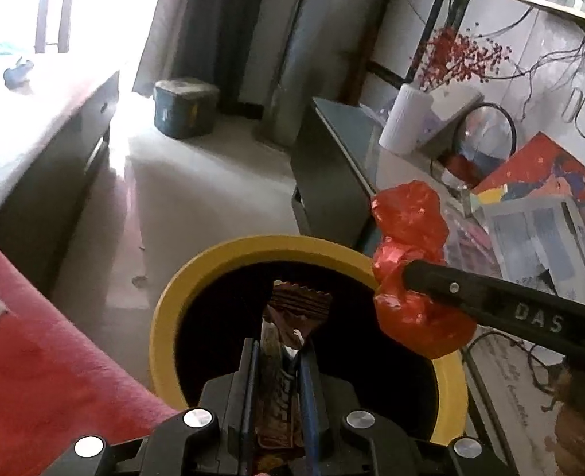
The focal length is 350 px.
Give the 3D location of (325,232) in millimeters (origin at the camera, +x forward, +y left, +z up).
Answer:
(971, -91, 16)

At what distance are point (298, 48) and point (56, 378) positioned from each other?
1.722 metres

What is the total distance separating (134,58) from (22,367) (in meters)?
2.194

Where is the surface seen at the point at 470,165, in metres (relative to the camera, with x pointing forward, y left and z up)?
(0.863, -0.484, 0.203)

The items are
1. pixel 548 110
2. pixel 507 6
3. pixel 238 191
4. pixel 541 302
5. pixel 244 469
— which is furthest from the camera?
pixel 238 191

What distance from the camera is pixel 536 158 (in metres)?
0.679

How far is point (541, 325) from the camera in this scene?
0.341ft

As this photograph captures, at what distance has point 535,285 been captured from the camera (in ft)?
1.693

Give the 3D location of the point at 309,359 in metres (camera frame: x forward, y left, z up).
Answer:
(0.103, -0.006, -0.037)

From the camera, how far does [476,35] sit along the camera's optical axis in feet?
2.359

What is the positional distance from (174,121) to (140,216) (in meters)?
0.671

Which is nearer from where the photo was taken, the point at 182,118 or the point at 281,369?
the point at 281,369

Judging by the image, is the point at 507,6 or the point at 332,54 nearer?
the point at 507,6

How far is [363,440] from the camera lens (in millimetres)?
67

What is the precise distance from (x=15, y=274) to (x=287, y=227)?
3.670 feet

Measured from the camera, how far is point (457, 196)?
2.658 ft

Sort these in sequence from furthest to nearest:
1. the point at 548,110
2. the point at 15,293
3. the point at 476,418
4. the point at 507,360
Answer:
1. the point at 548,110
2. the point at 507,360
3. the point at 476,418
4. the point at 15,293

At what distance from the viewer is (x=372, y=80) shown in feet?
5.292

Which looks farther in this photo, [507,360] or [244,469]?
[507,360]

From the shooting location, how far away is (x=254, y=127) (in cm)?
195.2

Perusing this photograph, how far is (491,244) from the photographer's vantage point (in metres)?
0.601

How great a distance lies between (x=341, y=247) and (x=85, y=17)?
2.605m

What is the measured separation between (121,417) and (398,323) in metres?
0.151
